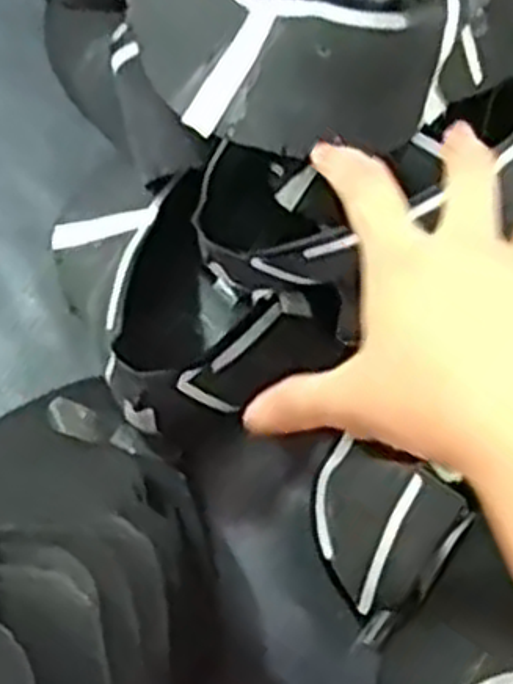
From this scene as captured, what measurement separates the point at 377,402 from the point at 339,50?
16.6 cm

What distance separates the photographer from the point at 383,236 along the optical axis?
0.350 metres

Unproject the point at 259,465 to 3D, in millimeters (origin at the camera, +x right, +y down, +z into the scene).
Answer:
(2, 61, 502)

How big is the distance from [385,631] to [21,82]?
0.375 m

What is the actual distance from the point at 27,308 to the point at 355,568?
0.229 m

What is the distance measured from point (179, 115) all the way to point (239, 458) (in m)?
0.162

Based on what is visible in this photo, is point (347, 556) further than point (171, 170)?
No

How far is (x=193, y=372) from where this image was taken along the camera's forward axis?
0.450 m

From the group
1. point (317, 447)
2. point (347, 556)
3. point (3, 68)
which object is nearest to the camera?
point (347, 556)

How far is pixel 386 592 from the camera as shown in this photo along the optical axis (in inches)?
16.35

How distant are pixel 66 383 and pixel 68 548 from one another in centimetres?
17.3

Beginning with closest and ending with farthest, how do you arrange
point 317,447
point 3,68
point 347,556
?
point 347,556 → point 317,447 → point 3,68

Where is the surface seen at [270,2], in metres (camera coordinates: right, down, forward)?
(0.007, -0.145, 0.461)

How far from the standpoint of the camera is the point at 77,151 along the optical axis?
0.577 m

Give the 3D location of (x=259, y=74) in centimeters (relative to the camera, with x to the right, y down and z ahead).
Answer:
(0.2, -11.5, 45.9)

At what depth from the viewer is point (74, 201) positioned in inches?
22.35

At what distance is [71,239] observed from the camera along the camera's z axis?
1.826 feet

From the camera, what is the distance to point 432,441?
0.293 m

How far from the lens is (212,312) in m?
0.517

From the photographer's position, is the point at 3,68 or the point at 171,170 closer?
the point at 171,170

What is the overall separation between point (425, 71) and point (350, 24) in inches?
1.33

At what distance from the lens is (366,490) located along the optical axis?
428 mm
